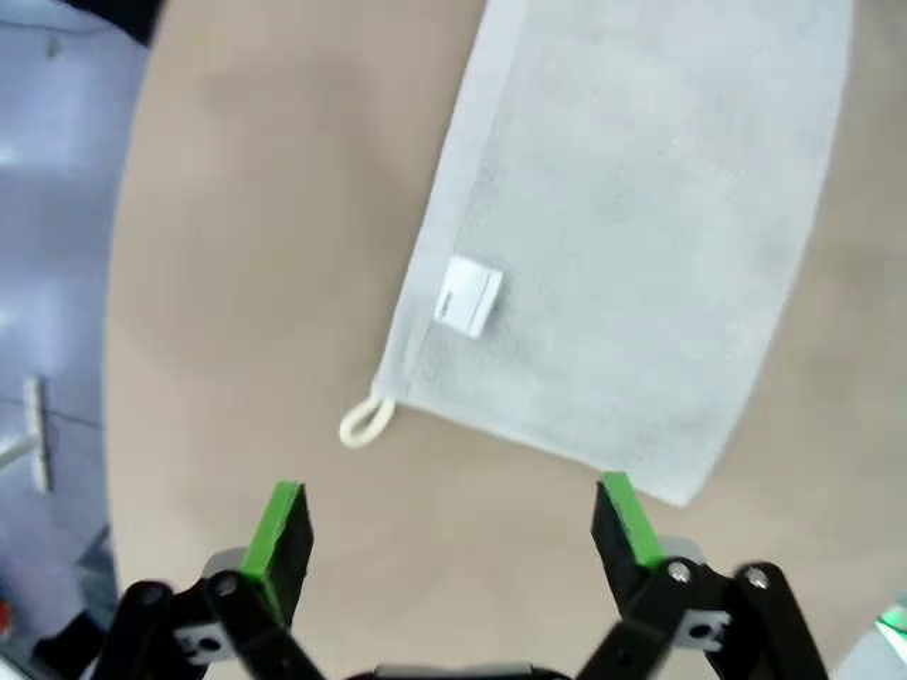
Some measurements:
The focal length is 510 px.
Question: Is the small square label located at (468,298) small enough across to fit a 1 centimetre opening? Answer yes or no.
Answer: no

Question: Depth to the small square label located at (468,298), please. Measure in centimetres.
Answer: It's about 23.5 centimetres away.

